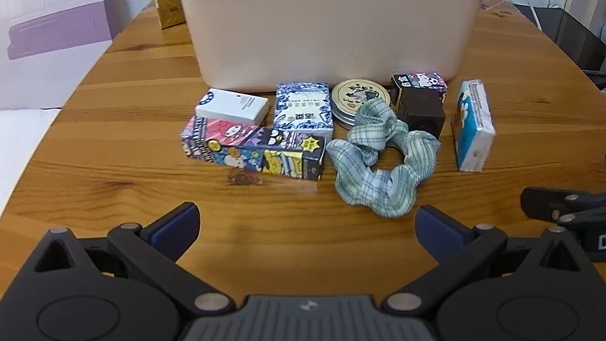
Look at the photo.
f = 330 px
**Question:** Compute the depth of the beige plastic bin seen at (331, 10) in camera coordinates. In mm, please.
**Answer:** Around 246 mm

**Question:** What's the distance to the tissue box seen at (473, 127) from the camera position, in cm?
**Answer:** Around 22.3 cm

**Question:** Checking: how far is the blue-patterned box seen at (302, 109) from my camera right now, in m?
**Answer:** Around 0.267 m

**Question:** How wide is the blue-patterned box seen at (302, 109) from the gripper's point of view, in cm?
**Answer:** Around 4.6 cm

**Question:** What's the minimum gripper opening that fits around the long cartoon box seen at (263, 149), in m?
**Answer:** Around 0.034 m

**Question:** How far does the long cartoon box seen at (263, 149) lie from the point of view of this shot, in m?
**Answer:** Around 0.233 m

